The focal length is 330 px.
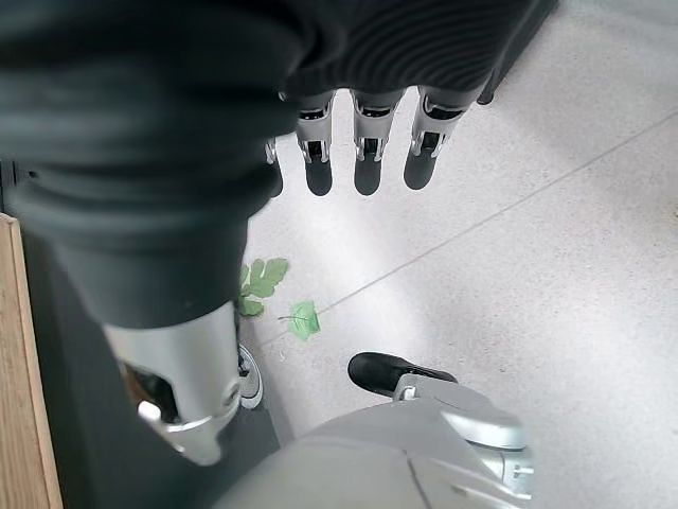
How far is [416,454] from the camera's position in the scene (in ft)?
0.628

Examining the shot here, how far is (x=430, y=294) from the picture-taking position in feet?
2.060

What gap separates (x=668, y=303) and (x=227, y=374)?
2.370 feet

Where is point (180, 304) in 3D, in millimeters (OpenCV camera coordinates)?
(-28, 7, 65)

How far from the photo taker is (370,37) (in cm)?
6.4

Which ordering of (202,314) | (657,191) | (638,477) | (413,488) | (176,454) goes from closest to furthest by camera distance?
1. (202,314)
2. (413,488)
3. (176,454)
4. (638,477)
5. (657,191)

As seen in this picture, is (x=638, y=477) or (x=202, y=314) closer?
(x=202, y=314)

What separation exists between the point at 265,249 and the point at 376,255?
0.254m

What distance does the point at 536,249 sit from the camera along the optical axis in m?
0.597

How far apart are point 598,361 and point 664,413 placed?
10.9cm

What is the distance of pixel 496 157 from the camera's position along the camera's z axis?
0.658 m

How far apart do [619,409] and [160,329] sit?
686 mm

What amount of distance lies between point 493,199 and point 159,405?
0.689 metres

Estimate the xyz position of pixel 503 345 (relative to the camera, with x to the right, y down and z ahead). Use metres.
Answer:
(0.310, 0.127, 0.574)

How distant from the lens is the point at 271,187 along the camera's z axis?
6.4 cm

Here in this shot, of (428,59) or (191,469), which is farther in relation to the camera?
(191,469)

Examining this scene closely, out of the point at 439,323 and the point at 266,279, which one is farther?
the point at 266,279

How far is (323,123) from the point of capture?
15.1 centimetres

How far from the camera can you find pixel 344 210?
725mm

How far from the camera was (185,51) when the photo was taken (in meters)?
0.043

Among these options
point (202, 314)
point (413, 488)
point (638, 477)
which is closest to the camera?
point (202, 314)

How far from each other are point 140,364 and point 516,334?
2.064 feet

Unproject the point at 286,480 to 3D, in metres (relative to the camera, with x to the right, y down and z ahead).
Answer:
(-0.017, 0.096, 0.154)
